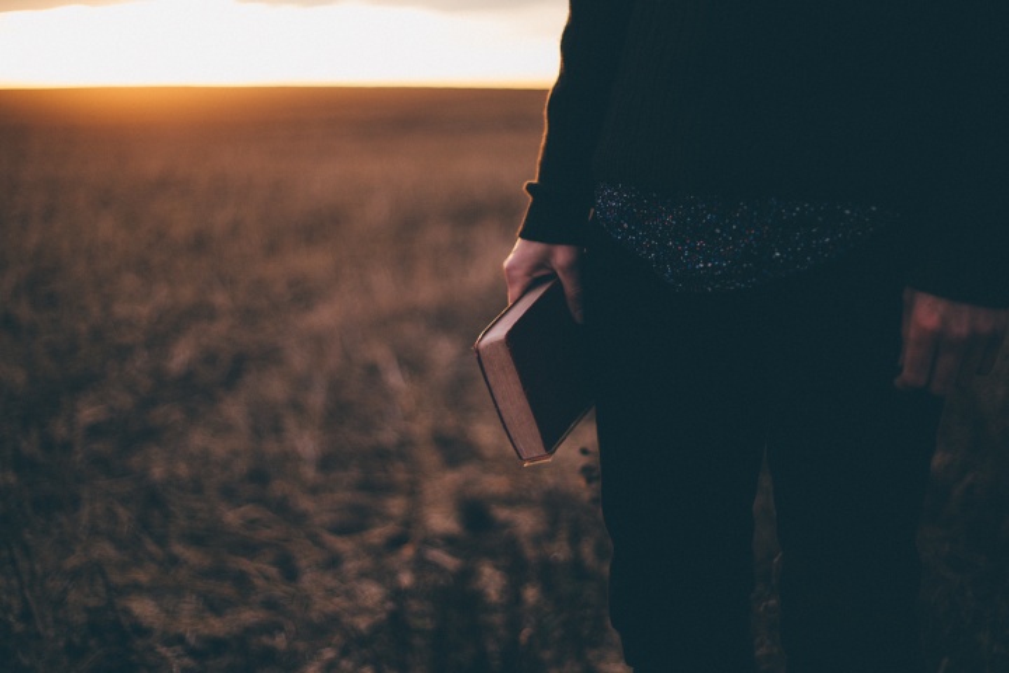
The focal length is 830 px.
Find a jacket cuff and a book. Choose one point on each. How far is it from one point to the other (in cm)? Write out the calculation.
Jacket cuff: at (555, 216), depth ≈ 95.8 cm
Book: at (536, 370), depth ≈ 95.0 cm
Gap across the image ≈ 17.9 cm
Depth gap = 95.8 - 95.0 = 0.8 cm
Distance = √(gap across the image² + depth gap²) = √(17.9² + 0.8²) = 17.9 cm
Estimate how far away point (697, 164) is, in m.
0.775
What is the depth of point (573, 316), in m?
1.005
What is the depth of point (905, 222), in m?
0.759
